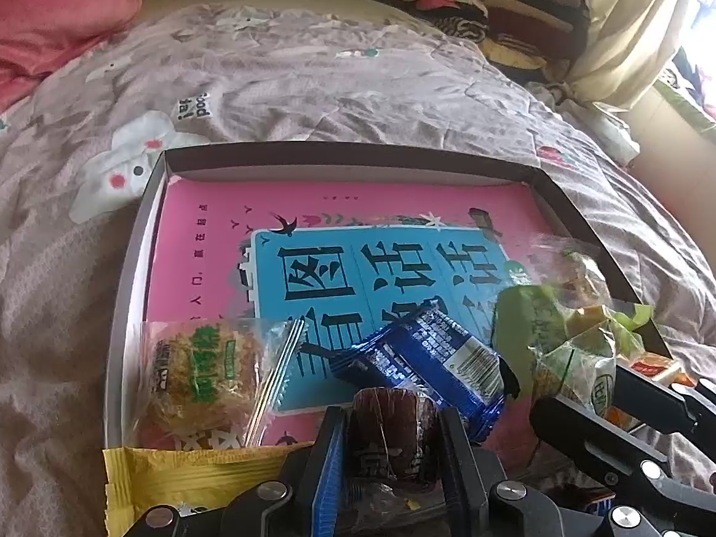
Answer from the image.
- Looking at the dark brown snack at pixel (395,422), would the blue packet at pixel (425,354) have to come closer to the camera or go farther from it to end up there?
(A) farther
(B) closer
- (B) closer
- Would a robot that picked up the blue packet at pixel (425,354) and carried it to the yellow packet at pixel (142,478) need to move it farther from the camera or closer to the camera?
(A) farther
(B) closer
- (B) closer
- To place the yellow packet at pixel (142,478) at the blue packet at pixel (425,354), which direction across the image would it travel, left or right?
(A) right
(B) left
- (A) right
- choose one, left or right: which side of the dark brown snack is the yellow packet at pixel (142,478) on in the picture?
(A) right
(B) left
- (B) left
- To reach the yellow packet at pixel (142,478), which vertical direction in the picture must the blue packet at pixel (425,354) travel?
(A) down
(B) up
- (A) down
- Is the dark brown snack over 0.039 m across?
(A) Yes
(B) No
- (B) No
